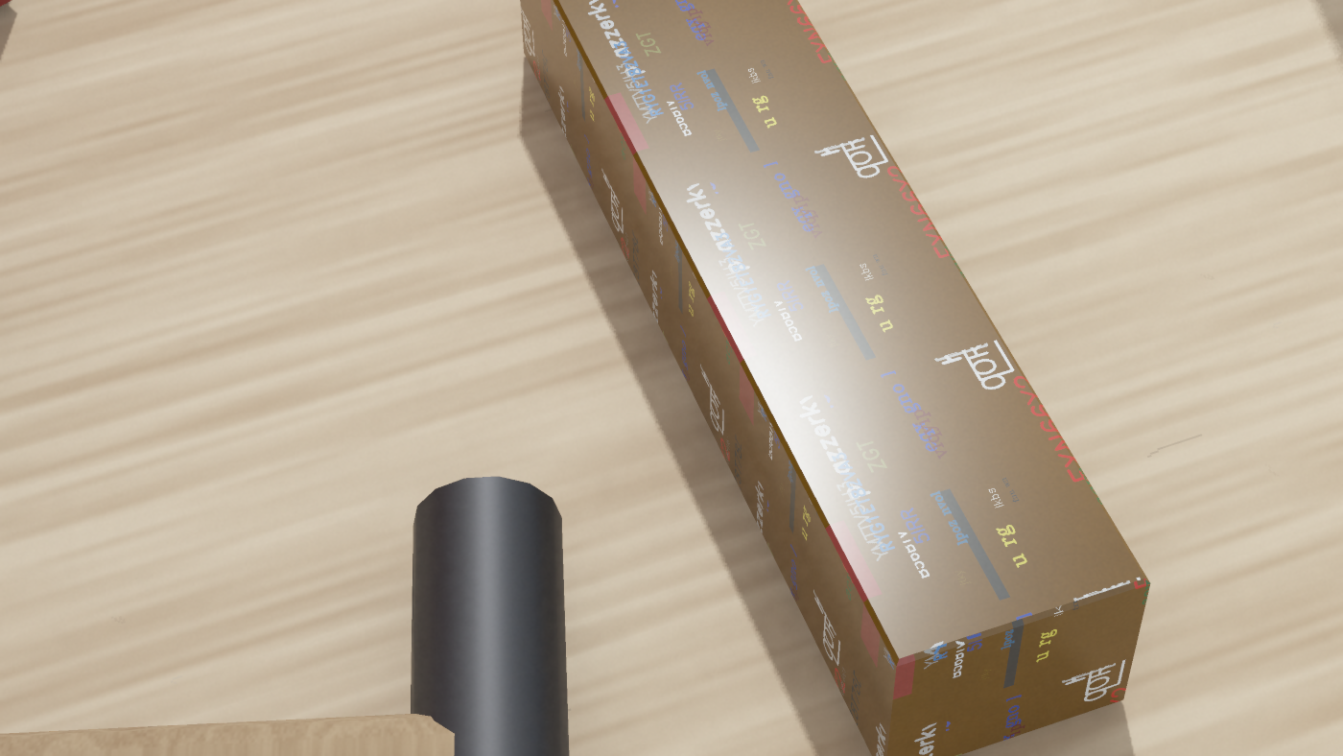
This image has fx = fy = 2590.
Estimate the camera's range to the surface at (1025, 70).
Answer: 0.563 metres
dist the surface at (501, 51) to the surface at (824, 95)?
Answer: 0.094 metres
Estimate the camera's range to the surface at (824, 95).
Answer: 0.506 metres
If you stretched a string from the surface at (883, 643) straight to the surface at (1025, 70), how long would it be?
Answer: 0.182 metres
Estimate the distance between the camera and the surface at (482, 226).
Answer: 0.535 metres
